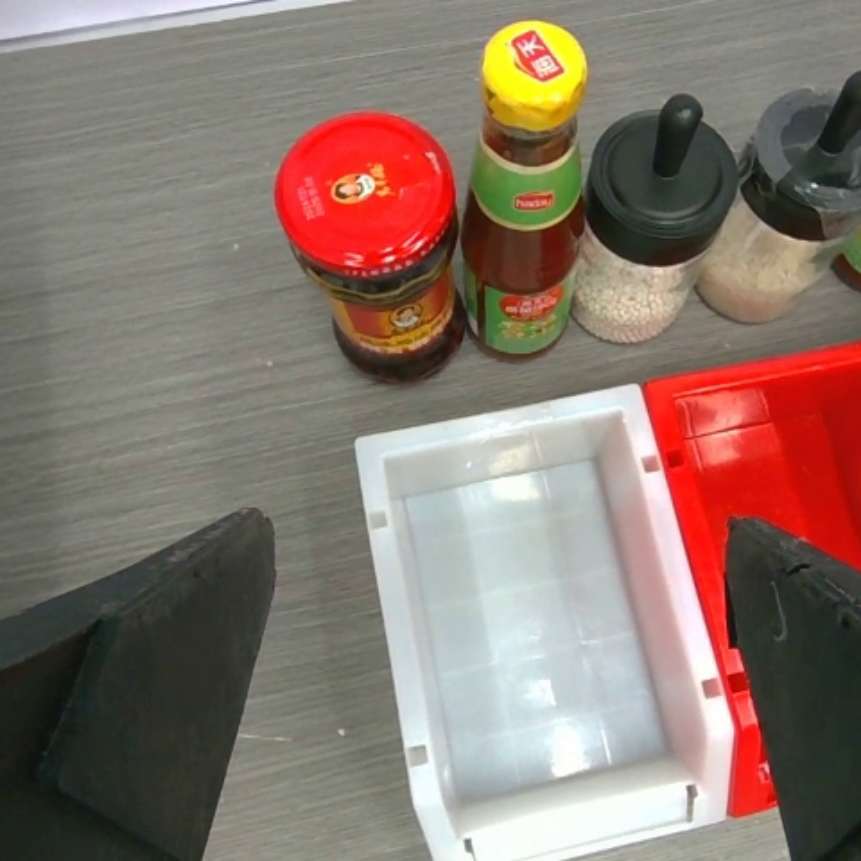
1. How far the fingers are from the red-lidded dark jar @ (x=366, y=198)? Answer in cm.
~17.3 cm
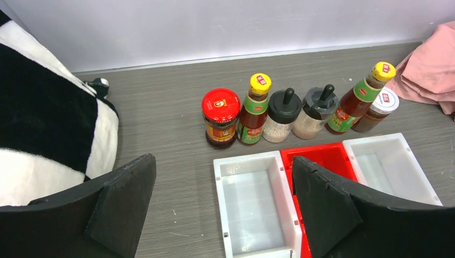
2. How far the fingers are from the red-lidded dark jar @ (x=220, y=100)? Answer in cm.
~25.4 cm
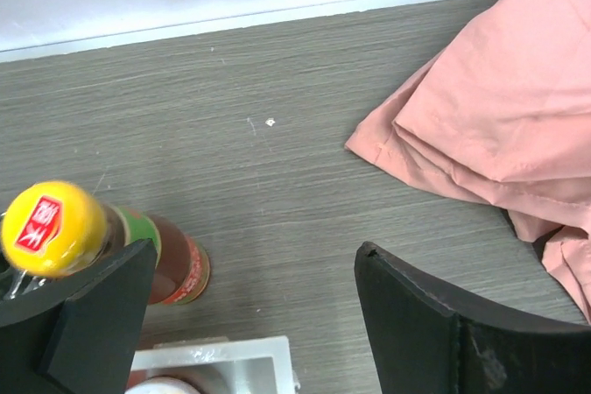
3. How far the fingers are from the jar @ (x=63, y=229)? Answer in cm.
~6.7 cm
